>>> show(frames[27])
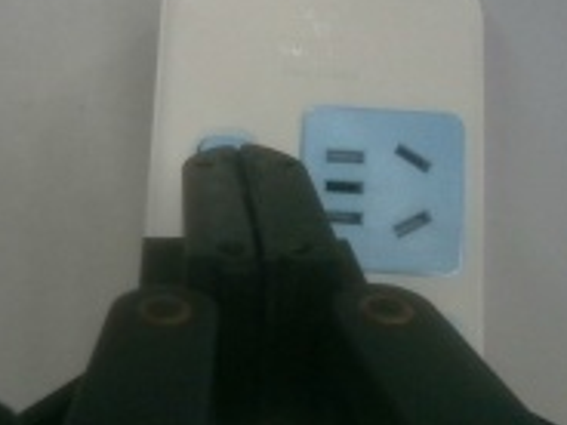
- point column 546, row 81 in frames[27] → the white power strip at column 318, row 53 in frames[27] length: 71 millimetres.
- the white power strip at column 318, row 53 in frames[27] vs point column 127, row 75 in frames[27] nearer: The white power strip at column 318, row 53 in frames[27].
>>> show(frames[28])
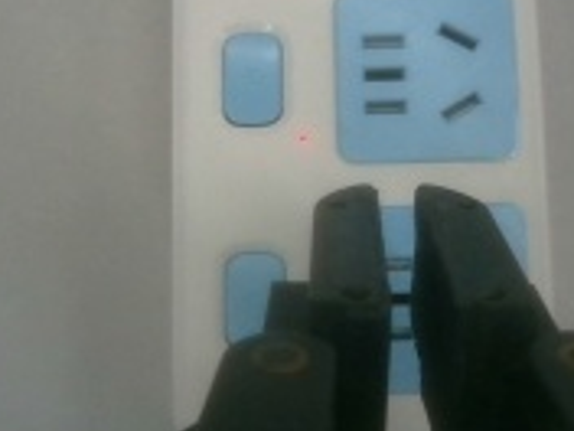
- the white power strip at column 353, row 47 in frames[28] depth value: 133 millimetres.
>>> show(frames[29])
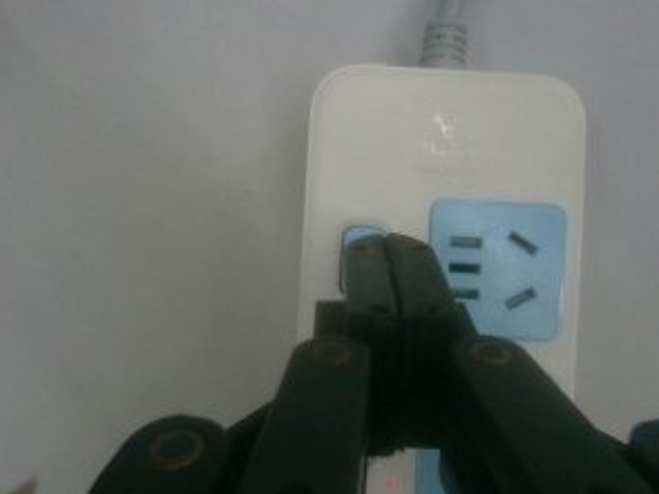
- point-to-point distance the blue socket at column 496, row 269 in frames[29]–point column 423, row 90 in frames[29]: 49 millimetres.
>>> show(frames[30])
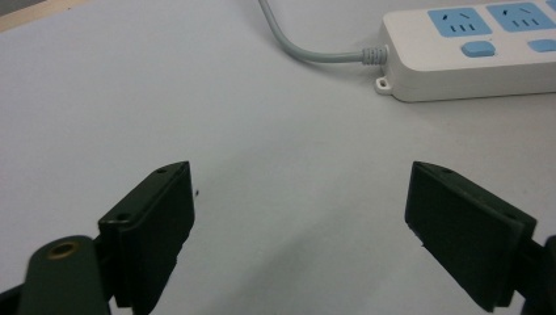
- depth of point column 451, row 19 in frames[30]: 204 millimetres.
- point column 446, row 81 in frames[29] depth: 122 millimetres.
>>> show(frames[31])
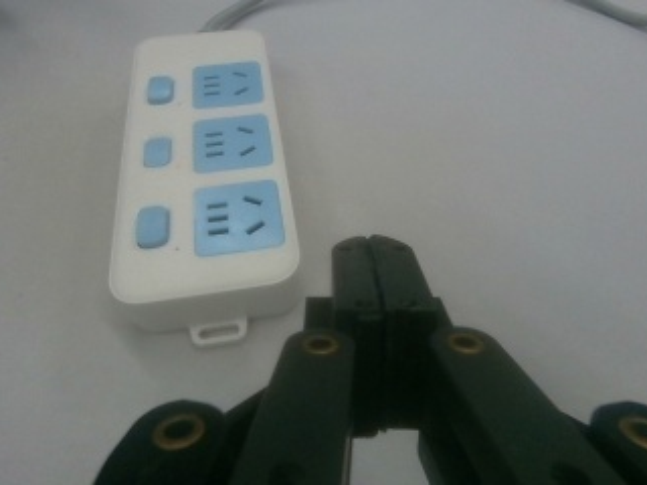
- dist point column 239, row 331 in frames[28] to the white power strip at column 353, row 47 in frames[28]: 57 millimetres.
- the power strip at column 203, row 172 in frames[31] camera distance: 187 millimetres.
